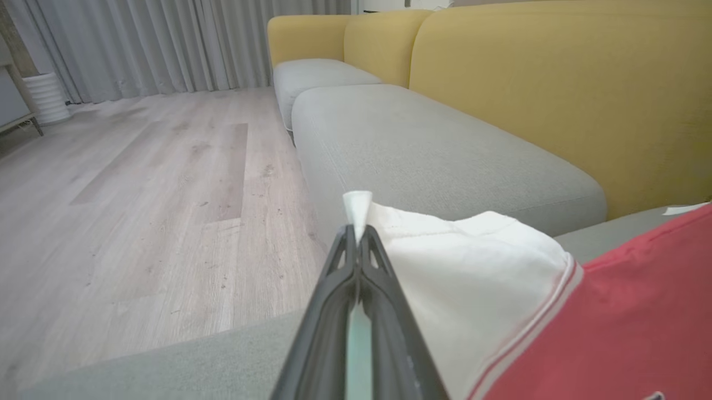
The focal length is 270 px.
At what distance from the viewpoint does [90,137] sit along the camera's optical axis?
5.910 ft

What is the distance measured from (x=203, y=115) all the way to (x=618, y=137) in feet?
8.16

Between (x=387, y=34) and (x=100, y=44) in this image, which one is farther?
(x=100, y=44)

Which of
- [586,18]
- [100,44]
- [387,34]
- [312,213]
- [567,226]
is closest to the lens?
[567,226]

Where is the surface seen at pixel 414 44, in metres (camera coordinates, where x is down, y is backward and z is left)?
(-0.817, -1.312, -0.287)

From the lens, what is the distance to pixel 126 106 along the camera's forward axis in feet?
8.17

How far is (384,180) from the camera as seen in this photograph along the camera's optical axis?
0.53 metres

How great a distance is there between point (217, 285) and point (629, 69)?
1.10 m

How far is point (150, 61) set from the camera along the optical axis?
2.69m

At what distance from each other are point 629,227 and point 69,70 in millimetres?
4080

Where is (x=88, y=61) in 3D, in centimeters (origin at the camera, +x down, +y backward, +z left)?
(-146.6, -250.6, 260.1)

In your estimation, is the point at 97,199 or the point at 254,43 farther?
the point at 254,43

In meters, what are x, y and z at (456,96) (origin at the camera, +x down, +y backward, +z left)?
(-0.447, -1.048, -0.393)

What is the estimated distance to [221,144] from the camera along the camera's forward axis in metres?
1.64

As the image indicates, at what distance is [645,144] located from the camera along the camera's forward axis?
20.38 inches

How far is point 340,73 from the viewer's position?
62.64 inches

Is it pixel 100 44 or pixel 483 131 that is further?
pixel 100 44

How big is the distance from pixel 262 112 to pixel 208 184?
118.9cm

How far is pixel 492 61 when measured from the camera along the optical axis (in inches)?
33.95

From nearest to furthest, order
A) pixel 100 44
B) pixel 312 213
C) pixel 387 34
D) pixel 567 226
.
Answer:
pixel 567 226 → pixel 312 213 → pixel 387 34 → pixel 100 44

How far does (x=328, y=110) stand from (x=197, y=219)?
63.5 centimetres

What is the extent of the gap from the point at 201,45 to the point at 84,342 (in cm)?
308.1

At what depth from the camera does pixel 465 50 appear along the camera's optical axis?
0.98m
